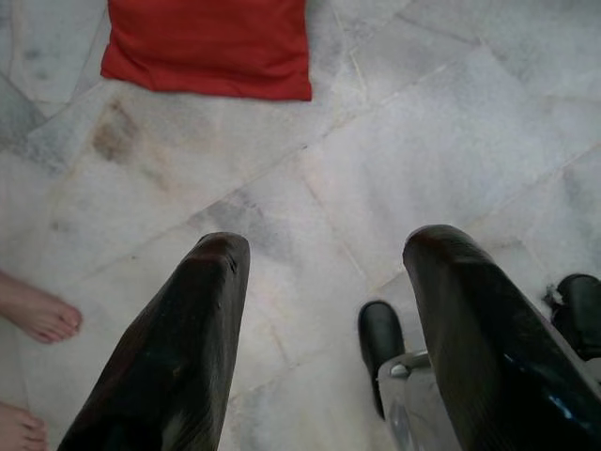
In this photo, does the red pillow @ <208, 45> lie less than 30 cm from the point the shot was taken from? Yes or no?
No
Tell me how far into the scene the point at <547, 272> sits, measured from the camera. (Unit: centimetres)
60.5
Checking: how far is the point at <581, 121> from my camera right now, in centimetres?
60.8
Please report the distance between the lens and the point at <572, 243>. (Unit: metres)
0.602
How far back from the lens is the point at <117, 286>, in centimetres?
69.9
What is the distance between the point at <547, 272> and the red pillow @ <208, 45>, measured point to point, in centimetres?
65.8
